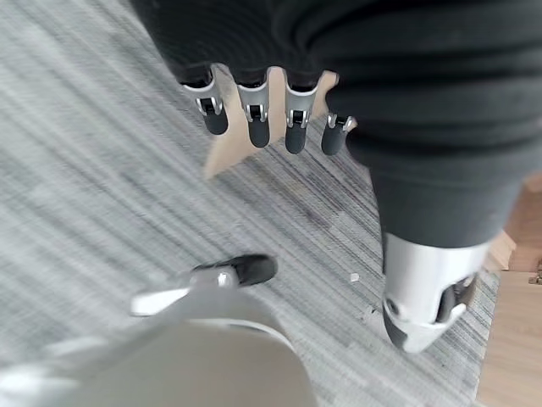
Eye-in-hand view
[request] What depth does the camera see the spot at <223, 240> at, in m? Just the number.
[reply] 0.589
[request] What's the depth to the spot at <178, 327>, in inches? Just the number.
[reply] 7.9
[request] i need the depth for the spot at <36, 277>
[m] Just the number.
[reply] 0.460
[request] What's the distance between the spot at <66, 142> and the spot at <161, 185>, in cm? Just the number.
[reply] 17.9
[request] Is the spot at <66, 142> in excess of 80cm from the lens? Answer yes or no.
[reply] no
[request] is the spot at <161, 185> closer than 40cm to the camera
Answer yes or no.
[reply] no
